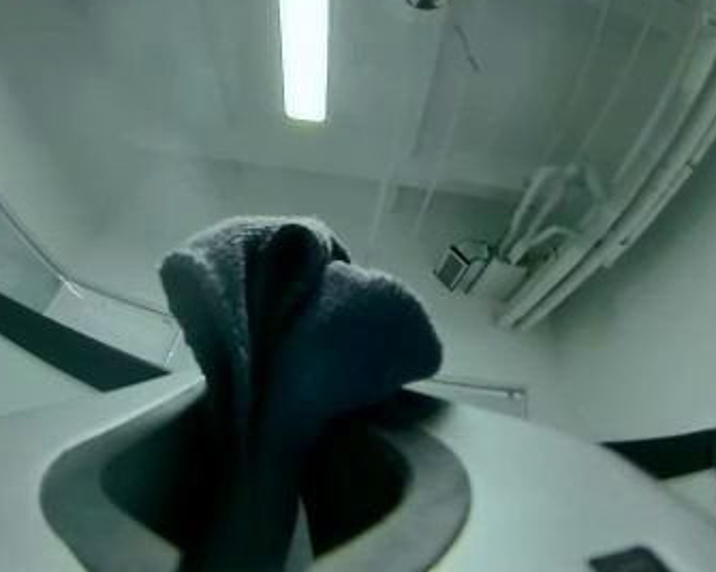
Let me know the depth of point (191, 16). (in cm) 139
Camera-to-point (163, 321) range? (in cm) 204
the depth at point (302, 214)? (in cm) 252
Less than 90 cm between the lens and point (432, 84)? no
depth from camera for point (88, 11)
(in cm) 122
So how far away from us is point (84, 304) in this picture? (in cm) 196
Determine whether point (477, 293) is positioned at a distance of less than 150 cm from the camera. no
